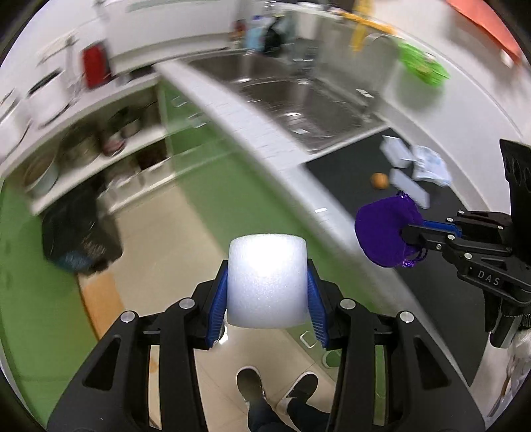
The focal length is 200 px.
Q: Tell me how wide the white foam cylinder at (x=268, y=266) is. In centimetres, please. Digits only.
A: 4.0
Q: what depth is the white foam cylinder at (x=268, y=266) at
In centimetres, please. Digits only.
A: 9.4
